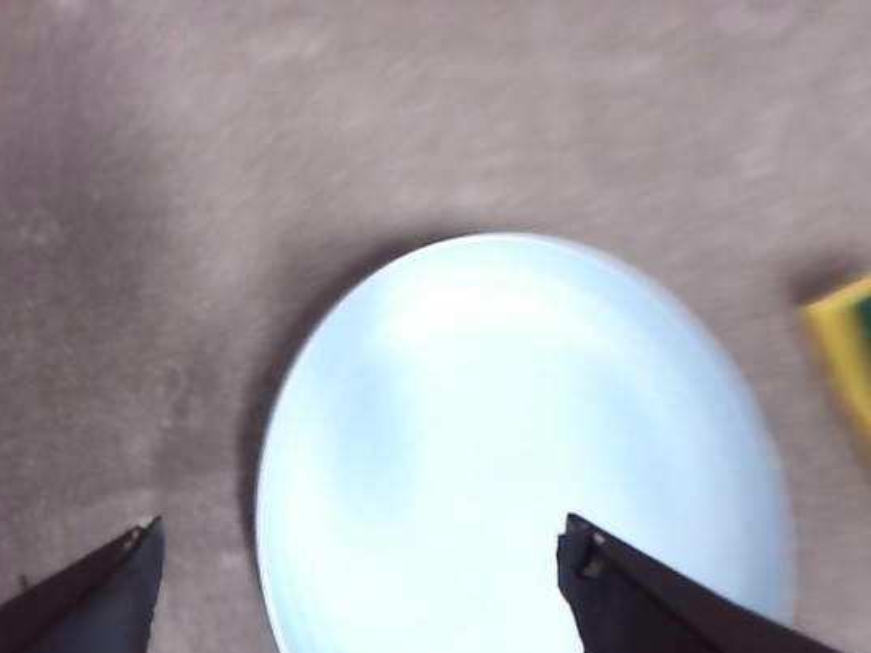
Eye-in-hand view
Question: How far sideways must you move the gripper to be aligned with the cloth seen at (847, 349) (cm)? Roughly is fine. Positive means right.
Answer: 21

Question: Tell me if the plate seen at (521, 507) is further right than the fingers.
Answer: Yes

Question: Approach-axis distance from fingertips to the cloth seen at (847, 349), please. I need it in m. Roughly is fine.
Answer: 0.21

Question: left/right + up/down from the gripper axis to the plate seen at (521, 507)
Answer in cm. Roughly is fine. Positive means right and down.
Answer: 6, 7

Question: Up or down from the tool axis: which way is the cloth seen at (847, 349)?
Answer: down

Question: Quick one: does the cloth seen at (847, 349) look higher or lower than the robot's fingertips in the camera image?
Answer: Higher

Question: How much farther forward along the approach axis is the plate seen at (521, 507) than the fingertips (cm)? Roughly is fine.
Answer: 14

